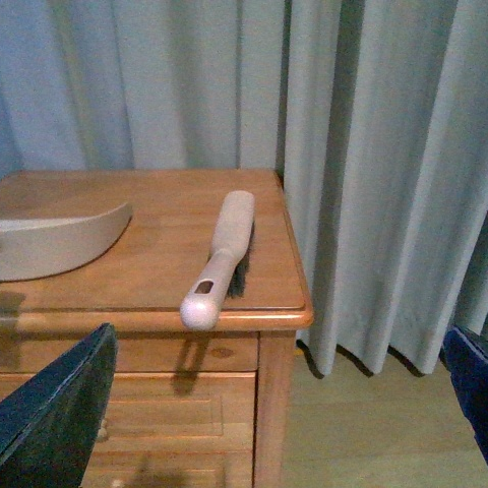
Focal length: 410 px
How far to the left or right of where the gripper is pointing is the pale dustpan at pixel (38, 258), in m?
0.231 meters to the left
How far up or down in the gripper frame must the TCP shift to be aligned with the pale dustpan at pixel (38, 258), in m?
0.156 meters down
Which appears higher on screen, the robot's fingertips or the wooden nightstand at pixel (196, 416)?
The robot's fingertips
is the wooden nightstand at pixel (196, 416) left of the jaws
Yep
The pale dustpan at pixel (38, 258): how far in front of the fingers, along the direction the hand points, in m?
~0.293 meters
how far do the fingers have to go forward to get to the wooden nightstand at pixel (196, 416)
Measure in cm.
~24.0 centimeters
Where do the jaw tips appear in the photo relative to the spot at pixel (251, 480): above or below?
Above
